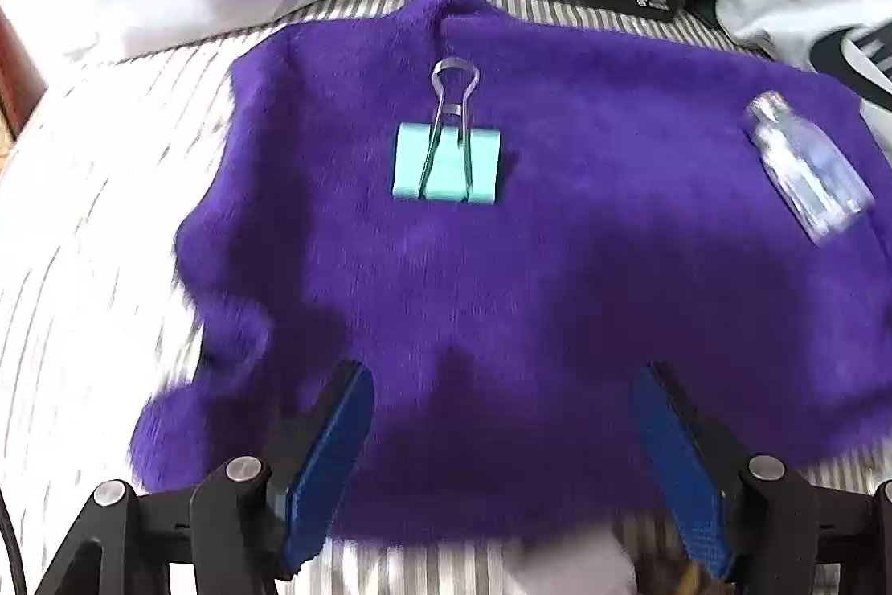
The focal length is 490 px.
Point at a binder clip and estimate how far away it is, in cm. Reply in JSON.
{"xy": [442, 162], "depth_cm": 19.0}
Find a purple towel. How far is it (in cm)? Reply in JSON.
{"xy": [639, 234], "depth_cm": 20.2}
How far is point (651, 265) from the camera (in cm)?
19.5
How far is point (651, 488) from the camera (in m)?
0.147
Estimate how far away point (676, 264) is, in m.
0.197
